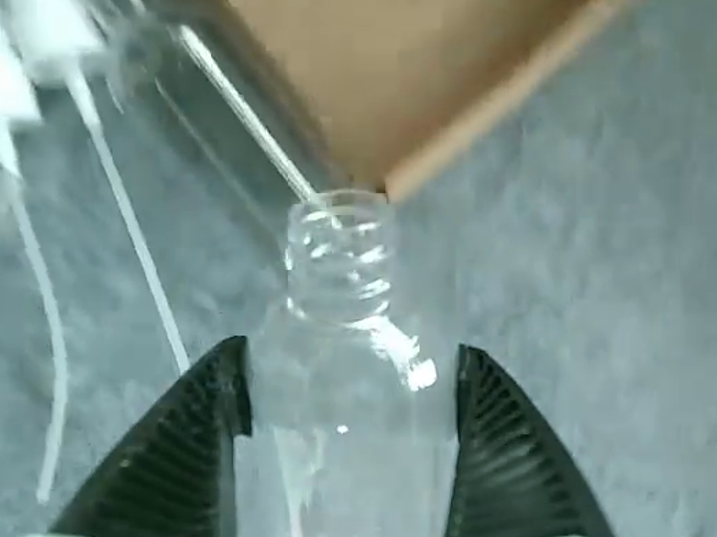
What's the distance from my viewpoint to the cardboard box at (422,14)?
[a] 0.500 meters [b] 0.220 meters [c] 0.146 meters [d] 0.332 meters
[b]

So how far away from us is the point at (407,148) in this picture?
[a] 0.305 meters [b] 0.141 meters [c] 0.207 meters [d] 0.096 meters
[c]

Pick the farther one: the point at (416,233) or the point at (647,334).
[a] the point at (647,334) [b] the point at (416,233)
[a]

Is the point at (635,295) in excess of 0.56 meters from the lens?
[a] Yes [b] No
[b]

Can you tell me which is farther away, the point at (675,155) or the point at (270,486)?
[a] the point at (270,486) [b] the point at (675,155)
[b]

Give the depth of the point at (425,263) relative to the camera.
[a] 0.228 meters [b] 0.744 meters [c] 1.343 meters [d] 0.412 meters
[a]

